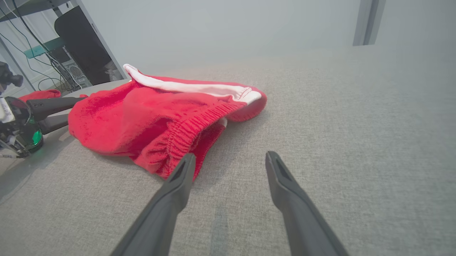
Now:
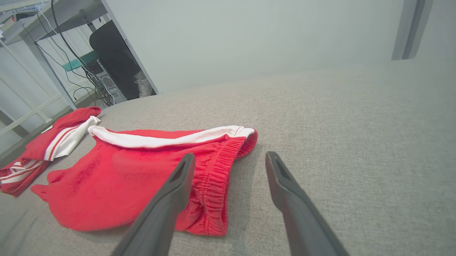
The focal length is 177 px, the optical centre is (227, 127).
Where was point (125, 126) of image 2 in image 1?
hidden
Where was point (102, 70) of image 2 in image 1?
[69, 58]
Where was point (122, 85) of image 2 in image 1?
[91, 75]
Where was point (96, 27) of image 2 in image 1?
[62, 12]
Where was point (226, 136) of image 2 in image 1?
moved
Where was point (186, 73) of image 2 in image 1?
[158, 61]
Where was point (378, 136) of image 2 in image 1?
[316, 102]
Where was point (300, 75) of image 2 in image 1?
[261, 58]
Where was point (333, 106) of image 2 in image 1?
[284, 80]
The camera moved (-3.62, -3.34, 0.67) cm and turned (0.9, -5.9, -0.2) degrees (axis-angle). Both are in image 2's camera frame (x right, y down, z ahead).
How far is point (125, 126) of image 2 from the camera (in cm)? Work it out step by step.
Match in image 1: hidden, so can't triangulate
Depth by eye ≈ 37.4 cm
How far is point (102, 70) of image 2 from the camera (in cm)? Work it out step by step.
Match in image 1: (69, 58)
Lens distortion: too large to triangulate
Depth by eye ≈ 108.4 cm
